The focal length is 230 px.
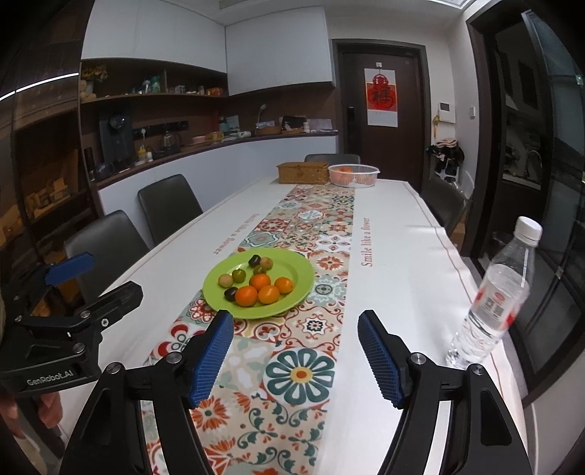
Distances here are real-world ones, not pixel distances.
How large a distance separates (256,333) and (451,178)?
2.21m

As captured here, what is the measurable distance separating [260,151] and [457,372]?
2253 mm

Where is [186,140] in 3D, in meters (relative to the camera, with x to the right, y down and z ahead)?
(-1.021, -1.041, 1.741)

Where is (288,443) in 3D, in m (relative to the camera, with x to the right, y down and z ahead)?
(-0.008, 0.217, 0.187)

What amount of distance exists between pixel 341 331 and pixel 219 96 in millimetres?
2365

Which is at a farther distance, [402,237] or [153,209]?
[153,209]

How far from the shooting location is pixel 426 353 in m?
0.27

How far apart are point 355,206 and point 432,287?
1.553ft

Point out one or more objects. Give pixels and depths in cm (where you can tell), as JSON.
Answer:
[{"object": "water bottle", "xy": [501, 293]}, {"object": "wicker box", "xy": [303, 172], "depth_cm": 110.6}, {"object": "green plate", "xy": [293, 262], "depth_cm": 48.1}]

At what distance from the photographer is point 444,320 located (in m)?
0.32

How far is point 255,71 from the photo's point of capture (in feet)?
5.25

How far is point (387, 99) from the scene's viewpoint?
6.071 feet

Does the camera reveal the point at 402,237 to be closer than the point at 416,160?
Yes

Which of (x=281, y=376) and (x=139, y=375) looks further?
(x=281, y=376)

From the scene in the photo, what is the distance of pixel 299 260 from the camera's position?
1.571ft

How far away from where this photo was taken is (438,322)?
316 mm

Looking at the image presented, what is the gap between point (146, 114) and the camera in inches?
48.72

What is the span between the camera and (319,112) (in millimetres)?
1949
